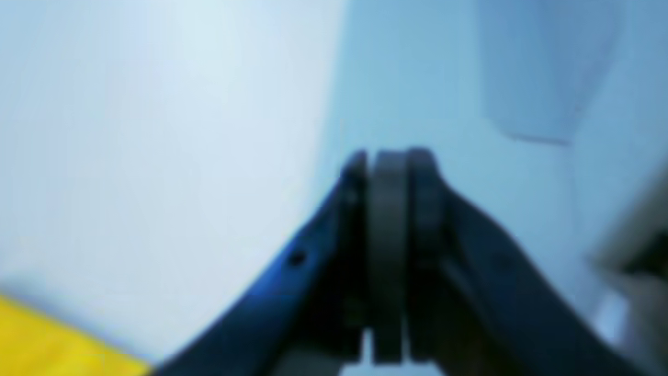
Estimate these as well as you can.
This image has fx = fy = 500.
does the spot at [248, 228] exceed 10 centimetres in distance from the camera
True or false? True.
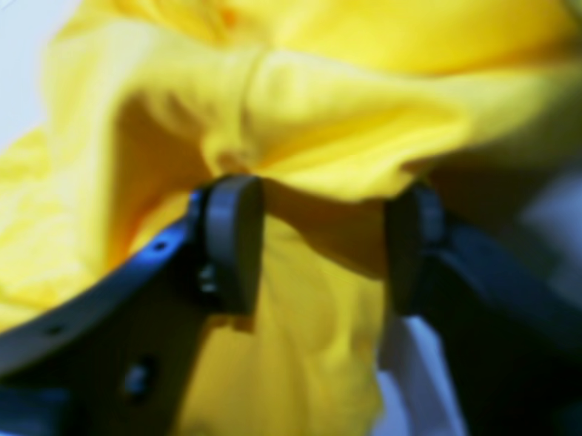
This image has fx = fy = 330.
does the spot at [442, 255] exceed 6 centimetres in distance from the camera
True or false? True.
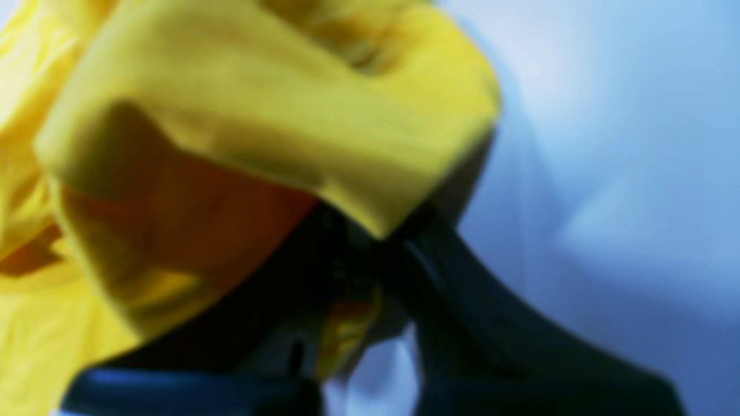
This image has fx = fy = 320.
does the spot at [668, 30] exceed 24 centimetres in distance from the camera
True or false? False.
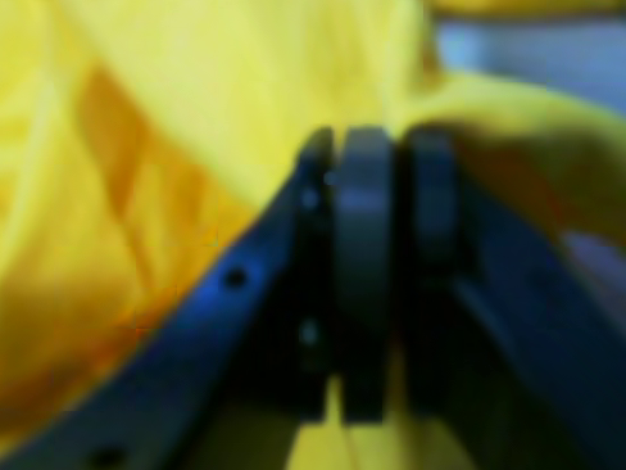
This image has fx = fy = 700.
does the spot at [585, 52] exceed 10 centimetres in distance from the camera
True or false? True.
